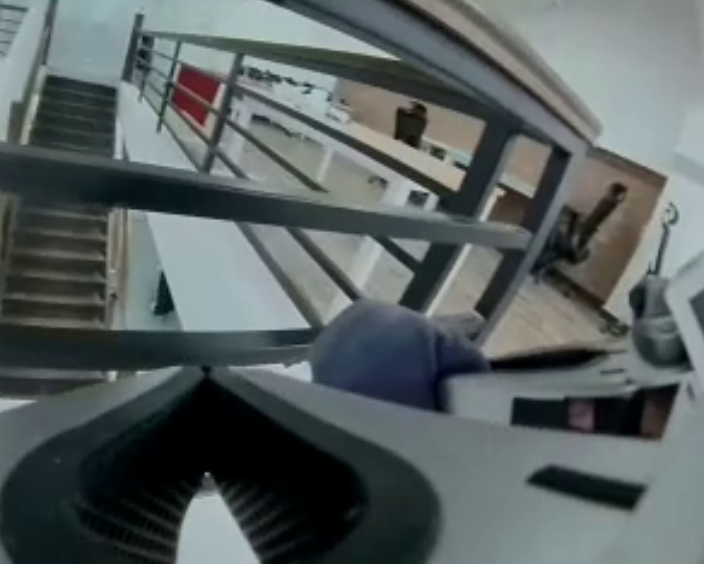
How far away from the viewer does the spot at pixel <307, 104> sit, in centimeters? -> That's 184.5 cm.
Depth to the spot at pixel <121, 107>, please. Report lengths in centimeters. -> Somewhere near 405.7 cm.
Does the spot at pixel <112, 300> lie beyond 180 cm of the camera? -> Yes
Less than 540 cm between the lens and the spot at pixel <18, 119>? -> Yes
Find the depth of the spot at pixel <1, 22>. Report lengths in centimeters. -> Roughly 284.7 cm from the viewpoint.
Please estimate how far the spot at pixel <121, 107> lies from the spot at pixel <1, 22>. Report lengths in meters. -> Around 2.750 m.
